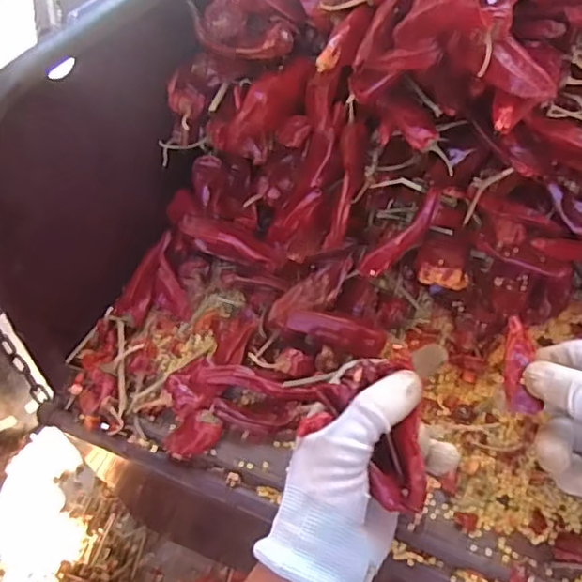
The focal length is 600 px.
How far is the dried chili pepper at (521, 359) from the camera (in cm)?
35.3
